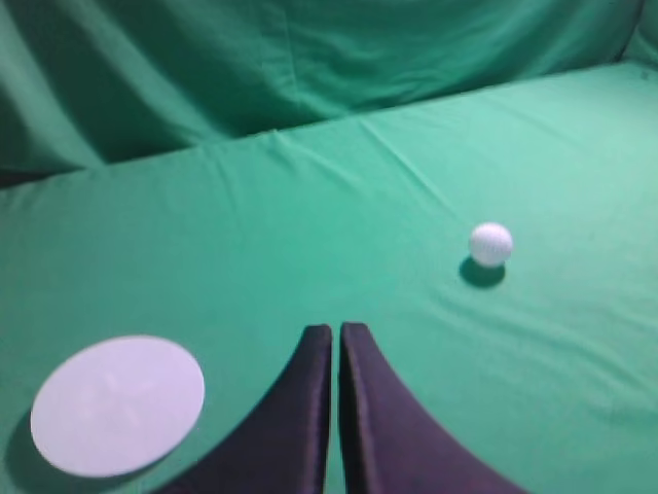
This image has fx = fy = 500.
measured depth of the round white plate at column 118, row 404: 373 millimetres.
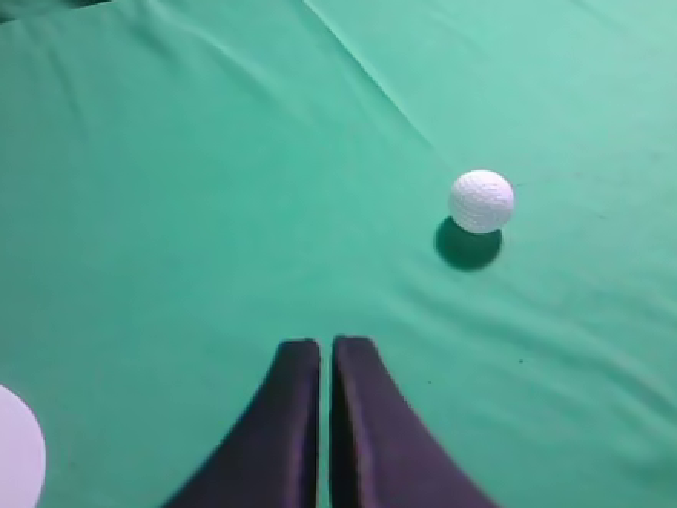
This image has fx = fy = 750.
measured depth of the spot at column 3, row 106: 560 millimetres.
